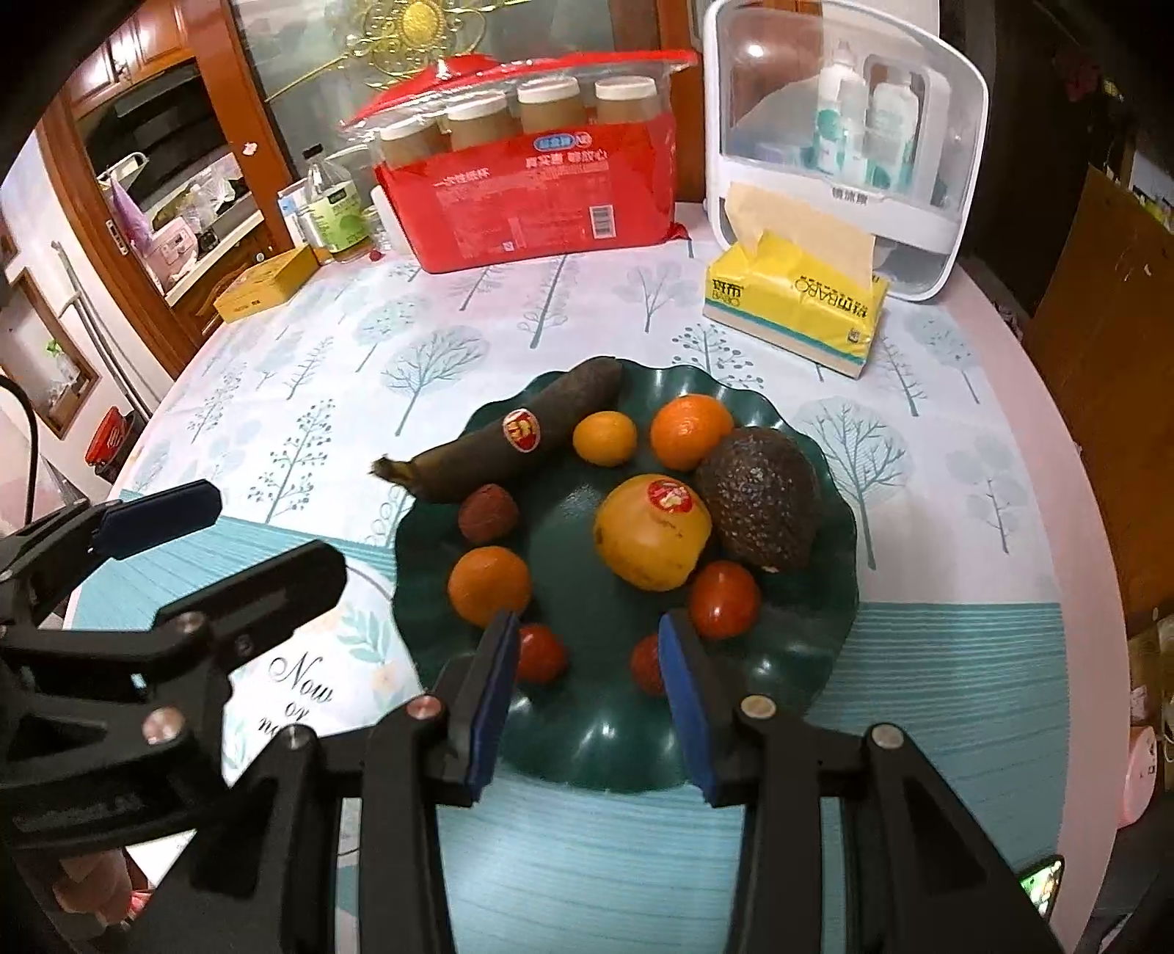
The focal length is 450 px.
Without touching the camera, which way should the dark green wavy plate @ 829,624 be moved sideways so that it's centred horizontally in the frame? left
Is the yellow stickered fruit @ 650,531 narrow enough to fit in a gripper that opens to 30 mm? no
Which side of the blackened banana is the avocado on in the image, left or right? right
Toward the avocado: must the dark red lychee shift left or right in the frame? right
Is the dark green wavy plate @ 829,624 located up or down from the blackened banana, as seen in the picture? down
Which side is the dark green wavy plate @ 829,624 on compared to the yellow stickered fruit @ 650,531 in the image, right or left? right
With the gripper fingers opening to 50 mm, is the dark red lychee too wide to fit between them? no
